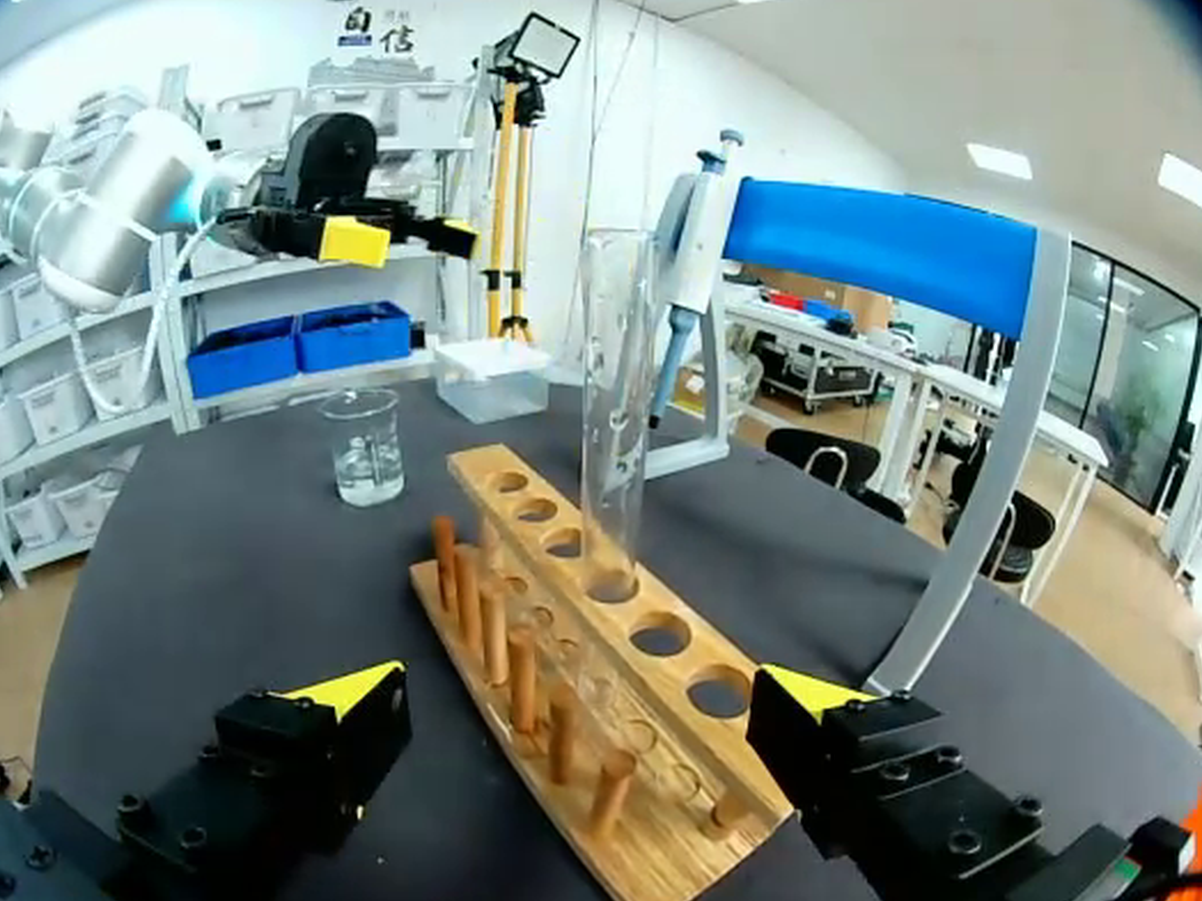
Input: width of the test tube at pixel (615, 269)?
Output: 0.019 m
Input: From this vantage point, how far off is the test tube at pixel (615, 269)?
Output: 0.120 m
